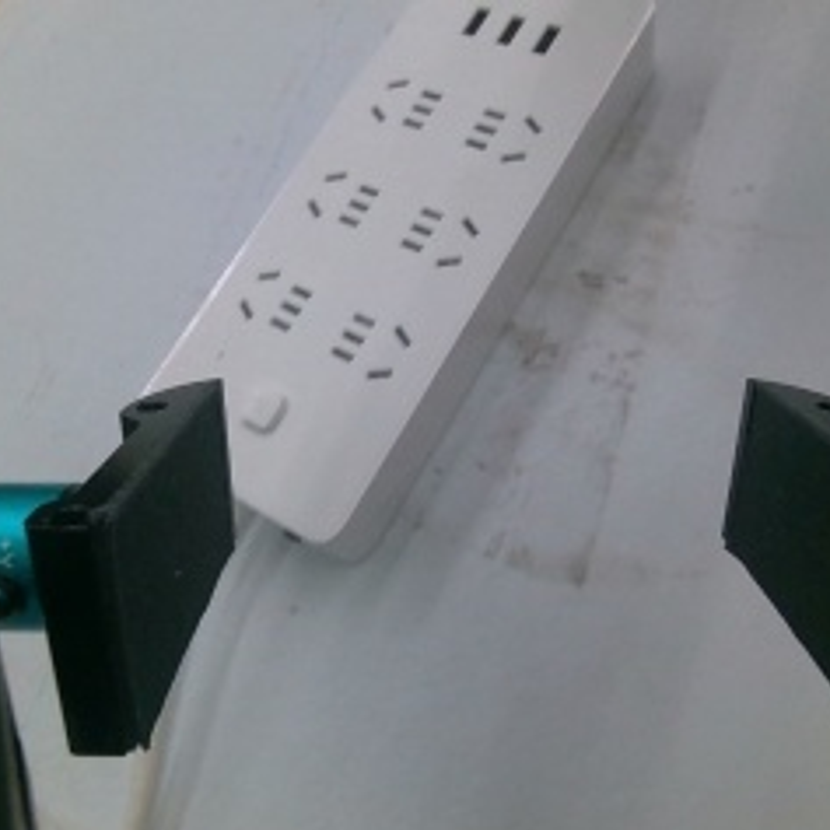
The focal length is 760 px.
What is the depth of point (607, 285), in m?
0.254
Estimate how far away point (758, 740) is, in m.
0.198
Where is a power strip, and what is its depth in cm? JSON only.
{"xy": [344, 334], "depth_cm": 23.7}
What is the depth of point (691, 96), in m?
0.272
